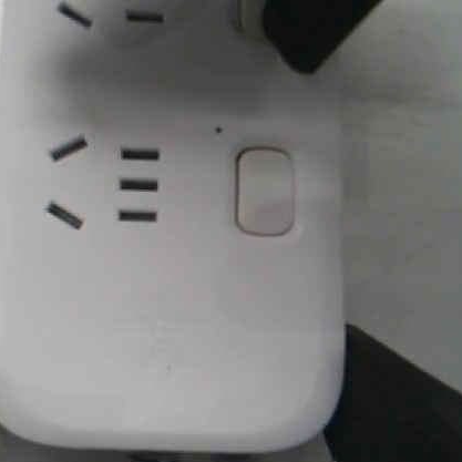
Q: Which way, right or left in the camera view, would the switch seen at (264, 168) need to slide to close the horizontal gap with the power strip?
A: left
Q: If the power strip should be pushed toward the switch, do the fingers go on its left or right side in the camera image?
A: left
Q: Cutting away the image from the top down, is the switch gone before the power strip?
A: yes
